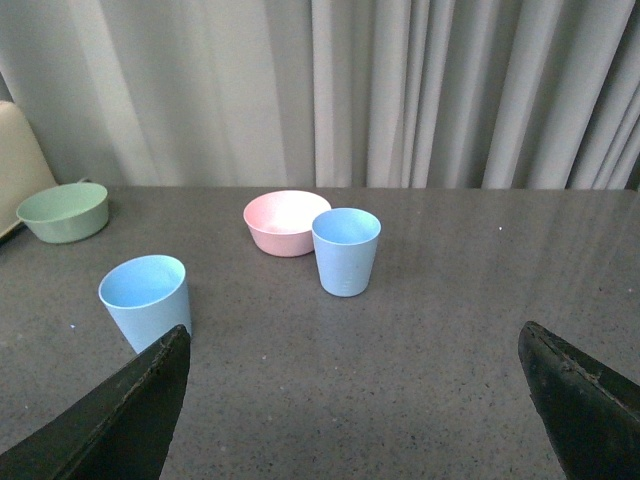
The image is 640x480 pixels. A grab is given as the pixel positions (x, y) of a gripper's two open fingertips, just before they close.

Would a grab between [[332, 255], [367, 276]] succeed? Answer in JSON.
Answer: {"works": false, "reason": "slips"}

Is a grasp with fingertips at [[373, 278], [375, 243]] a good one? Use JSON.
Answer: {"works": true}

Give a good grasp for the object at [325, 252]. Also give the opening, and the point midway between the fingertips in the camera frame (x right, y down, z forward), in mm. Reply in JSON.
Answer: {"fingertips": [[305, 257], [384, 262]], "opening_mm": 86, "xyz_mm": [27, 17, 436]}

